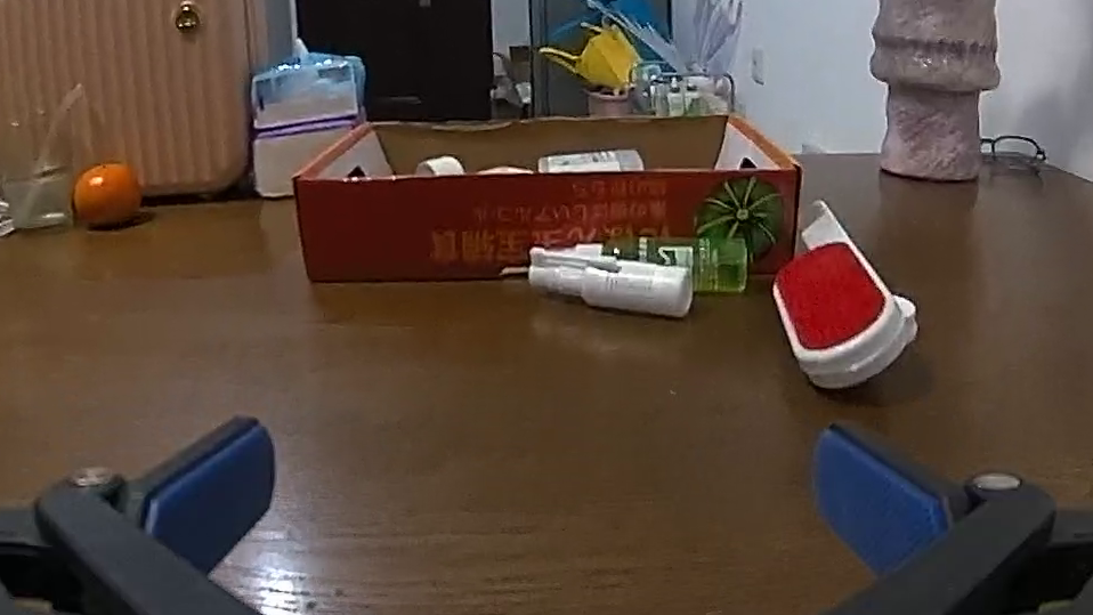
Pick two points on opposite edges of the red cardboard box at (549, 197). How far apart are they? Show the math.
Actual size ≈ 32.4 cm
Edges: (297, 204), (798, 192)
Size in pixels = √((798 − 297)² + (204 − 192)²) = 501 px
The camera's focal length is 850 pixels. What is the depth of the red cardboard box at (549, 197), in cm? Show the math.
Distance from the camera = focal length × actual size ÷ size in pixels = 850 × 32.4 ÷ 501 = 55.0 cm
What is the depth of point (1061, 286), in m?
0.502
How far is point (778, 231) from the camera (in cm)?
54.0
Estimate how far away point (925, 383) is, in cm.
38.8
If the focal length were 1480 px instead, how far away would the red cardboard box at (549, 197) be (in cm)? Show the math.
Distance from the camera = focal length × actual size ÷ size in pixels = 1480 × 32.4 ÷ 501 = 95.7 cm
